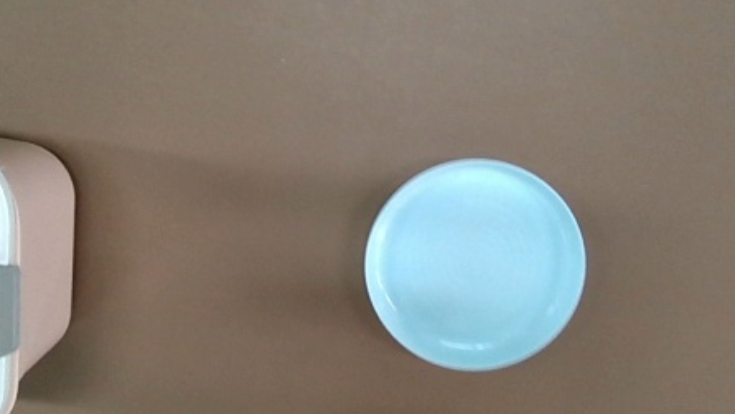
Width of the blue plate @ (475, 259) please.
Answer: Probably around 18.3 centimeters.
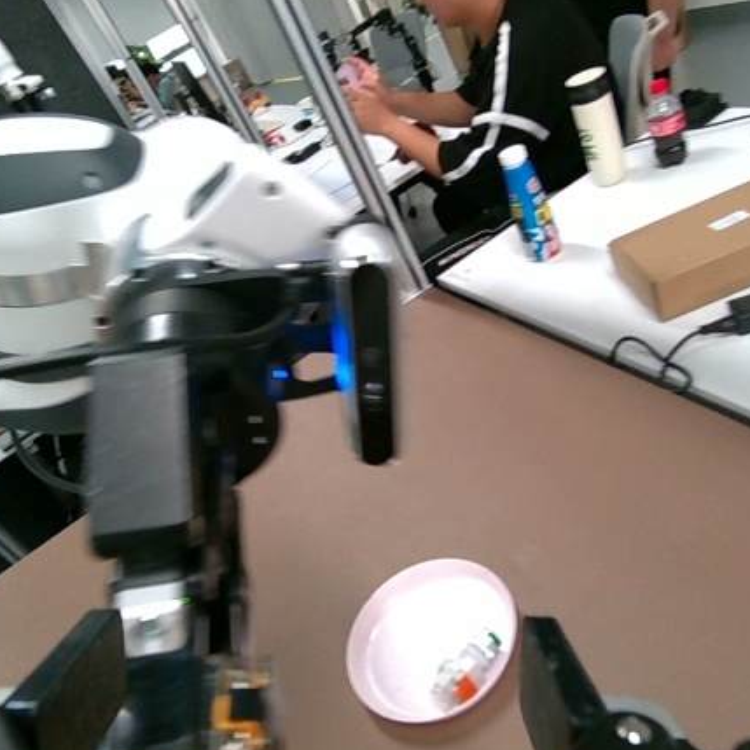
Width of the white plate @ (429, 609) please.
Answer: Probably around 18.7 centimeters.
